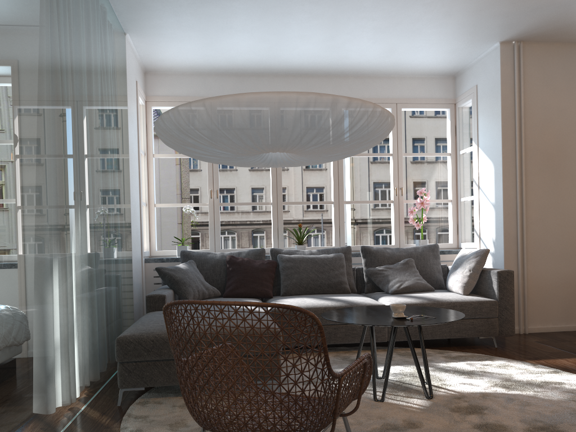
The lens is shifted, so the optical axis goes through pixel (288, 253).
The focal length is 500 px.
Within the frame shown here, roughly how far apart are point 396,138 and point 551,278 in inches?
85.8

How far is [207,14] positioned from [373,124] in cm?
212

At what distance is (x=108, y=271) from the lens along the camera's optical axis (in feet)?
11.6

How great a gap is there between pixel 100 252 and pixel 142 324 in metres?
0.60

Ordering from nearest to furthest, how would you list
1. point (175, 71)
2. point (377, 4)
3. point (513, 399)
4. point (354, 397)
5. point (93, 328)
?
1. point (354, 397)
2. point (513, 399)
3. point (93, 328)
4. point (377, 4)
5. point (175, 71)

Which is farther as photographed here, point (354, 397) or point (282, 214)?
point (282, 214)

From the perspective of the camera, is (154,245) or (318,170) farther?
(318,170)

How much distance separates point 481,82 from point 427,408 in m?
3.75

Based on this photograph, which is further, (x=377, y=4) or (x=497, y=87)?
(x=497, y=87)

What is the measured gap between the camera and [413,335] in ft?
13.4

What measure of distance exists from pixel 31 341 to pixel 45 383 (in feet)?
0.85

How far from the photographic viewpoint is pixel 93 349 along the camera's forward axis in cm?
307

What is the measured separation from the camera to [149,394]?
3.07 meters

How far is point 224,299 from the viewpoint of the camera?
4368mm

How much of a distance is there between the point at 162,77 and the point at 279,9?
1.85 m

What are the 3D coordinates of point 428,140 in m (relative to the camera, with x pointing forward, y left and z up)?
(53.26, -15.09, 12.05)

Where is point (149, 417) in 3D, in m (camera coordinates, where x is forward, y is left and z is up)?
(2.64, 0.74, -0.87)

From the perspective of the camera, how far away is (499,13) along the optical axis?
414 centimetres

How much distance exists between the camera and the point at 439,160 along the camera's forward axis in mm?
52901

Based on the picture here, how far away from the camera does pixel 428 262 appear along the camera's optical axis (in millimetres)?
4952

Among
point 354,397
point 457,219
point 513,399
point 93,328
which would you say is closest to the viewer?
point 354,397

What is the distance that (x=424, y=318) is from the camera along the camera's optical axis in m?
2.79

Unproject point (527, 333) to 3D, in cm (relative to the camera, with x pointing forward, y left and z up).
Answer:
(477, -229, -77)
